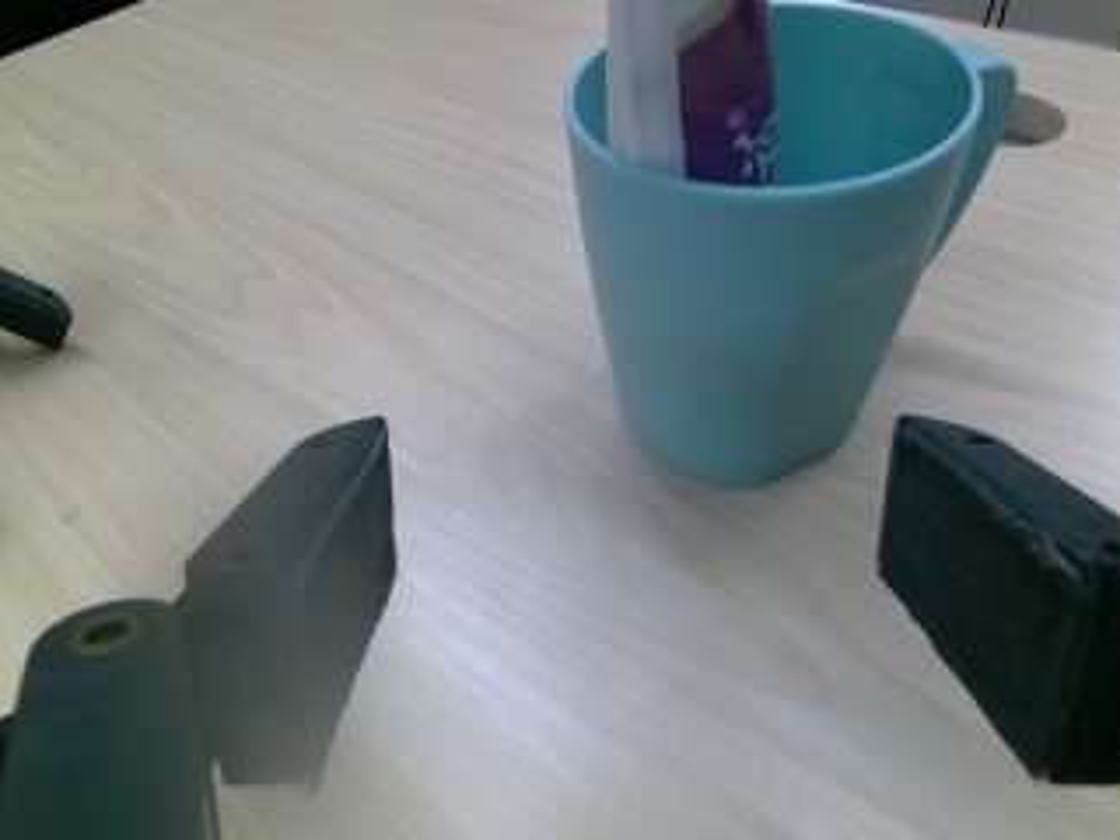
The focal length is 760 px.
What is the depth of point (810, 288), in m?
0.152
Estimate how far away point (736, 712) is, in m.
0.176
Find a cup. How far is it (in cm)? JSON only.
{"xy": [754, 278], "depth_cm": 15.1}
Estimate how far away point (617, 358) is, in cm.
20.2
